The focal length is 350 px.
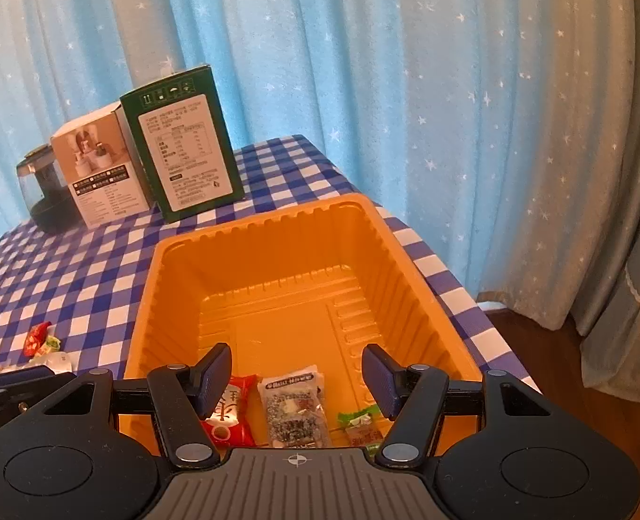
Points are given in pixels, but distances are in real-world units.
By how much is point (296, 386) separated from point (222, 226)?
17.9cm

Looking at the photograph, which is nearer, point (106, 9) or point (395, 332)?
point (395, 332)

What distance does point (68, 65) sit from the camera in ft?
1.949

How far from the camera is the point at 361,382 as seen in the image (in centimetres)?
25.6

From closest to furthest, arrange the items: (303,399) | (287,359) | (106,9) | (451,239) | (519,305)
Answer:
(303,399)
(287,359)
(106,9)
(451,239)
(519,305)

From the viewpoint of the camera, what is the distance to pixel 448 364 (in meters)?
0.188

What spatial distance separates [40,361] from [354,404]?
1.040 ft

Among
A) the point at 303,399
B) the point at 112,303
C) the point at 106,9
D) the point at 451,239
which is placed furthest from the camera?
the point at 451,239

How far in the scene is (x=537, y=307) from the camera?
1.101 meters

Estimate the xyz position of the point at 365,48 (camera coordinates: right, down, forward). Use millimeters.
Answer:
(102, -443, 647)

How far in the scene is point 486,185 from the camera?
856 mm

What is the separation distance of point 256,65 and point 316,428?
0.678m

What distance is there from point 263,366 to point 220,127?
323mm

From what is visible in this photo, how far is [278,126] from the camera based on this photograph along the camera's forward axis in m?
0.731

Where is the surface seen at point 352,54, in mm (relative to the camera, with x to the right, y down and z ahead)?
(76, -442, 673)

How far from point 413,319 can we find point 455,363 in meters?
0.054

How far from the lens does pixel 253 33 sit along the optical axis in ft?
1.954

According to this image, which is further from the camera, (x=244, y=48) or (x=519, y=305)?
(x=519, y=305)

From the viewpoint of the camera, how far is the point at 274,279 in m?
0.359

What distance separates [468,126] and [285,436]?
76.5 cm

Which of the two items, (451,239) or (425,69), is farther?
(451,239)

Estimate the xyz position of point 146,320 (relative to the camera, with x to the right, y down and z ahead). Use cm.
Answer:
(-13.2, 4.6, 24.6)

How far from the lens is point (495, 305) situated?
122.3cm
